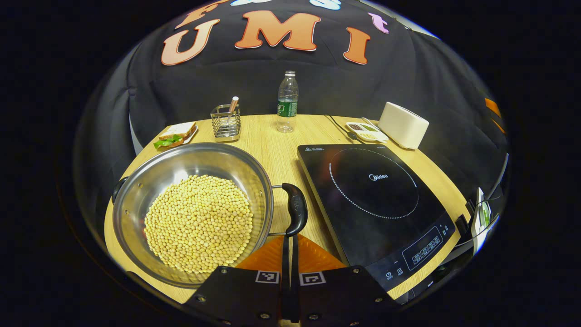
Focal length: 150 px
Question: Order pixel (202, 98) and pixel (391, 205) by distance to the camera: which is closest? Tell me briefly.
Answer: Pixel (391, 205), I think.

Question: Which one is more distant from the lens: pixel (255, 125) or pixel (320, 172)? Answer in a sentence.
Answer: That's pixel (255, 125).

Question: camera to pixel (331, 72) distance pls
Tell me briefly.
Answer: Somewhere near 21 inches.

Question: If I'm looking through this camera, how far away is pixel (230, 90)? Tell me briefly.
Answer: Estimated at 21 inches.

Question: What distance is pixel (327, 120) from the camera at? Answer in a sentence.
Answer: I'd estimate 22 inches.

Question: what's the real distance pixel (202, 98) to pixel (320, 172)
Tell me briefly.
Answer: Approximately 26 inches.

